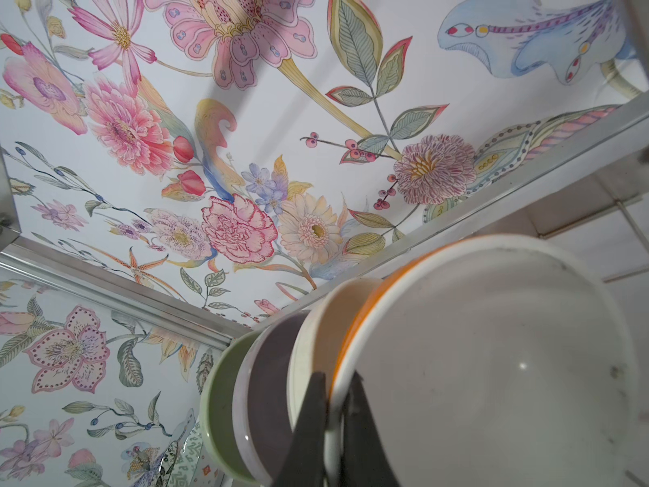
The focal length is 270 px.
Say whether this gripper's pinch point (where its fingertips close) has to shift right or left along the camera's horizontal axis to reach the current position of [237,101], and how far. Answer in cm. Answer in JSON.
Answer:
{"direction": "left", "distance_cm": 9.6}

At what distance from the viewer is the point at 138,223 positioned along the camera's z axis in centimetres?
48.4

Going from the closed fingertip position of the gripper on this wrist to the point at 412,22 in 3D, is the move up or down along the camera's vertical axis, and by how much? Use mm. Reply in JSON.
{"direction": "up", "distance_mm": 220}

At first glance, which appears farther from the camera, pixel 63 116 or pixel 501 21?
pixel 63 116

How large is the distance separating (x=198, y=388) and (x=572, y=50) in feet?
3.00

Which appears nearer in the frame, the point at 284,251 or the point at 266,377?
the point at 266,377

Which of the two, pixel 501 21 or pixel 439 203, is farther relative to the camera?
pixel 439 203

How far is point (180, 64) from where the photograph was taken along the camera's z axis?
276mm

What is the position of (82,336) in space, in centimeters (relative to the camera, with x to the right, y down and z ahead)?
(-55.6, 19.9, 65.0)

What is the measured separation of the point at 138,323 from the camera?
0.72m

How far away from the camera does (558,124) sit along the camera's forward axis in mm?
244

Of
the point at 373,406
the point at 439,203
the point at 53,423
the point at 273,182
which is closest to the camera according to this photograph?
the point at 373,406

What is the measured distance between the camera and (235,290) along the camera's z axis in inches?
23.59

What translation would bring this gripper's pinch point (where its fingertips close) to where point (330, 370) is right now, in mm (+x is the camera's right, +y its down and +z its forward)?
(1, 12, 39)

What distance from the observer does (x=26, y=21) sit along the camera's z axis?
270 mm

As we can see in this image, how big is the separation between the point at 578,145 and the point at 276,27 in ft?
0.92

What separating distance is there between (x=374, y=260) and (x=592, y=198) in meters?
0.28

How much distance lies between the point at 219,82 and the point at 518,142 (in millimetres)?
313

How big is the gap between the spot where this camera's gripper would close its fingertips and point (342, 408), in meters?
0.02

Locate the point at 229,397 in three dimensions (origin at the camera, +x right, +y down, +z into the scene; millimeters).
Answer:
(-79, 120, 236)

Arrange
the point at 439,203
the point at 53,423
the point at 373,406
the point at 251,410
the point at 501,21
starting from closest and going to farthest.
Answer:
the point at 373,406, the point at 251,410, the point at 501,21, the point at 439,203, the point at 53,423

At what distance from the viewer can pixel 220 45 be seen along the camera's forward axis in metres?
0.26

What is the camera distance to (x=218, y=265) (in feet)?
1.78

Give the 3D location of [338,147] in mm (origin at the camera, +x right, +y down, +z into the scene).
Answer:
(16, -106, 312)

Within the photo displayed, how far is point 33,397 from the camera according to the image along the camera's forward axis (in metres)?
0.57

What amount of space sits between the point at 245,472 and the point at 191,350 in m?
0.64

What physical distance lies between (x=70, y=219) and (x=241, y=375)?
0.53m
